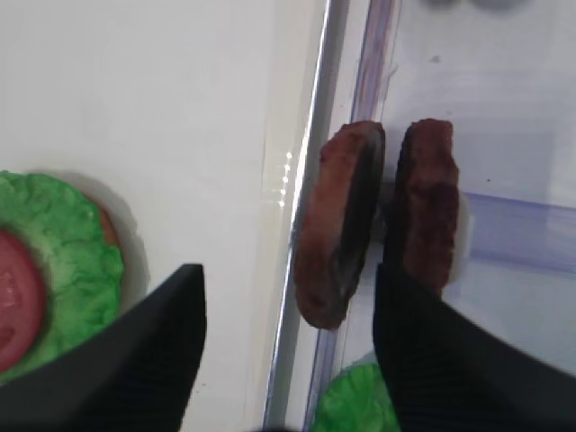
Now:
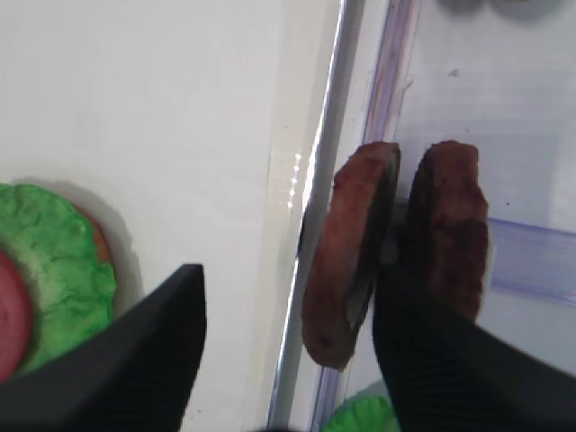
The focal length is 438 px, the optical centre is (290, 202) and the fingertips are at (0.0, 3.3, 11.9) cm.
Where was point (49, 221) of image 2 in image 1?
[59, 208]
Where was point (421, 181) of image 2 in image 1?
[403, 157]
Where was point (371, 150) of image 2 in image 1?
[354, 127]
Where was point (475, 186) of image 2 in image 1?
[448, 155]
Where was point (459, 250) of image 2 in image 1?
[432, 210]
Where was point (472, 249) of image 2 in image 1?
[444, 209]
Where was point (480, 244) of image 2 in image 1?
[451, 204]
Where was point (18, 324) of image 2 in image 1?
[31, 305]
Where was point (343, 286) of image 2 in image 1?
[331, 247]
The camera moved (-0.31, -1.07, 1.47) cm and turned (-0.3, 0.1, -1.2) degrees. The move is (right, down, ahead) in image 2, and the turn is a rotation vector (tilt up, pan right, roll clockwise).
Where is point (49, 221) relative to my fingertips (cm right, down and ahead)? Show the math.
Match in image 1: (59, 208)
Lens distortion: small
Corrected for the turn = (59, 208) rotated by (0.3, -0.1, 1.2) degrees = (58, 201)
Disparity in y = 201 - 221 = -20 px
Pixels from centre = 201 - 202 = -1 px
Depth = (focal length · move down - pixels from centre · move ahead) / disparity = (438 · (-1.07) - (-1) · 1.47) / (-20) = (-468.66 - (-1.47)) / (-20) = -467.19 / (-20) = 23.4 cm
Right of the camera = (x - centre x) · depth / focal length = (49 - 290) · 23.4 / 438 = -12.9 cm
Down from the camera = (y - centre y) · depth / focal length = (221 - 202) · 23.4 / 438 = 1.0 cm
Offset = (right, down, depth) - fingertips = (-12.9, 1.0, 23.4) - (0.0, 3.3, 11.9) = (-12.9, -2.3, 11.5) cm
Is that point where the fingertips would close? no
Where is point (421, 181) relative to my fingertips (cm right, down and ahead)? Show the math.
Match in image 1: (403, 157)
Lens distortion: small
Corrected for the turn = (403, 157) rotated by (0.3, -0.1, 1.2) degrees = (403, 157)
Disparity in y = 157 - 181 = -24 px
Pixels from centre = 157 - 202 = -45 px
Depth = (focal length · move down - pixels from centre · move ahead) / disparity = (438 · (-1.07) - (-45) · 1.47) / (-24) = (-468.66 - (-66.15)) / (-24) = -402.51 / (-24) = 16.8 cm
Right of the camera = (x - centre x) · depth / focal length = (421 - 290) · 16.8 / 438 = 5.0 cm
Down from the camera = (y - centre y) · depth / focal length = (181 - 202) · 16.8 / 438 = -0.8 cm
Offset = (right, down, depth) - fingertips = (5.0, -0.8, 16.8) - (0.0, 3.3, 11.9) = (5.0, -4.1, 4.9) cm
Is that point where the fingertips would close? no
